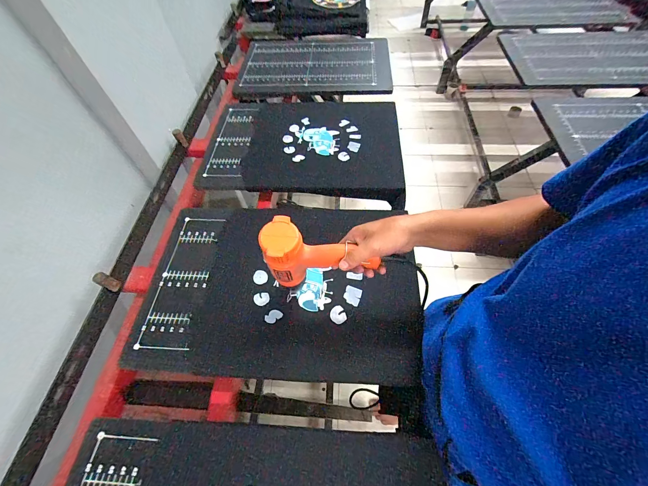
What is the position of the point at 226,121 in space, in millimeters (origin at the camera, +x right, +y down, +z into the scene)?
(-338, -419, 978)

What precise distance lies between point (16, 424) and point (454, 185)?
2295 millimetres

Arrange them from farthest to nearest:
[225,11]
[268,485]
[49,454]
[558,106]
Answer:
[225,11]
[558,106]
[49,454]
[268,485]

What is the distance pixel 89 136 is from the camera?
0.707 m

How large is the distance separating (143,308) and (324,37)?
1317 mm

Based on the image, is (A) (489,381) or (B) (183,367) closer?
(A) (489,381)

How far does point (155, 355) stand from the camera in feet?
1.838

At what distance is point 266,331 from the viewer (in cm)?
57.5

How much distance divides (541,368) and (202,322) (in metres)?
0.586

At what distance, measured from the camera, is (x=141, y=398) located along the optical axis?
0.610 metres

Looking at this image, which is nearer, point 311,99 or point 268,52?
point 311,99

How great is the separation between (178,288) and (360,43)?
1.233 m

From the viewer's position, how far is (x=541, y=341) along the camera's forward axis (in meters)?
0.387

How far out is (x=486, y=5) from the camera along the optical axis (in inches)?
58.29

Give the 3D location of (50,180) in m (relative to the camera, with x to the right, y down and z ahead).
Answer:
(-0.666, -0.152, 0.689)

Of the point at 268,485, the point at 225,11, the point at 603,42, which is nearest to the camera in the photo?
the point at 268,485

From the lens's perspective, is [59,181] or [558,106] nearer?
[59,181]

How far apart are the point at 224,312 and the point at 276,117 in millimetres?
720

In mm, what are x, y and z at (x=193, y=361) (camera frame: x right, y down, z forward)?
(-255, 232, 552)

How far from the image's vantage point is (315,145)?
888 millimetres

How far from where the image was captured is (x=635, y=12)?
141.2cm

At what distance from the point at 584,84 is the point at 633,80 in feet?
0.581

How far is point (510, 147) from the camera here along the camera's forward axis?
2177 mm
